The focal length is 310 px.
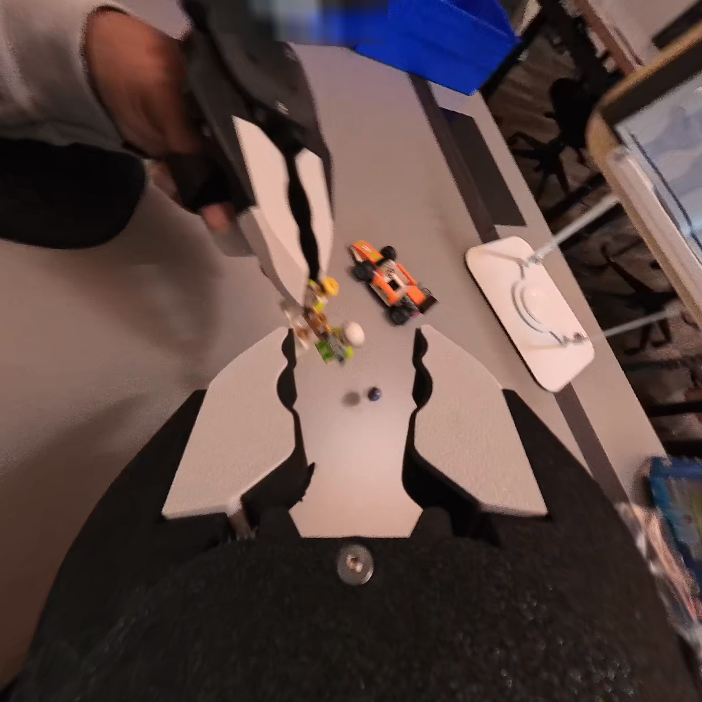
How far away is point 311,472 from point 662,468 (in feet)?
1.57

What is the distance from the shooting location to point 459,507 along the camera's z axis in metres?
0.06

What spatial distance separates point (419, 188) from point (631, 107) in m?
0.23

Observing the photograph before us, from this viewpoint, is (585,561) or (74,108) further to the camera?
(74,108)

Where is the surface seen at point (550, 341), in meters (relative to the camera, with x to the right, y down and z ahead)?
(0.287, -0.014, 0.435)

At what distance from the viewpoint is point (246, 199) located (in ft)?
0.47

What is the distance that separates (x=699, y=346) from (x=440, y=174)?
319.5cm

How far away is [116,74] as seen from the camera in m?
0.16

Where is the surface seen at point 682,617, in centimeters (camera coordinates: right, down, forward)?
(36.7, 29.3, 33.5)

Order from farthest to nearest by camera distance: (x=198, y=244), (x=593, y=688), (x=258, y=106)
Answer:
1. (x=198, y=244)
2. (x=258, y=106)
3. (x=593, y=688)

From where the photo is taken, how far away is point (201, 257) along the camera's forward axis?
27.9cm

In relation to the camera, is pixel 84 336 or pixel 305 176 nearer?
pixel 305 176

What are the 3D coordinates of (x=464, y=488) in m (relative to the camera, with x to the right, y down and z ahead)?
(0.024, 0.029, 0.064)

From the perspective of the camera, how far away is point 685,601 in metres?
0.34

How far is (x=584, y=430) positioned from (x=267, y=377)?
1.534 feet

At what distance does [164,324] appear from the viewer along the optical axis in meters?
0.25

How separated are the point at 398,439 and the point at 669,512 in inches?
15.37

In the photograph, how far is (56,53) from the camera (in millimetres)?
161

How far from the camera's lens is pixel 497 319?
411mm

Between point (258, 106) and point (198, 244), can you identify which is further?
point (198, 244)

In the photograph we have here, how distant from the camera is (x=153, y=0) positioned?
359 mm

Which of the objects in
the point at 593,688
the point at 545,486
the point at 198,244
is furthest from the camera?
the point at 198,244

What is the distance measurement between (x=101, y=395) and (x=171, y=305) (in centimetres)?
8.3
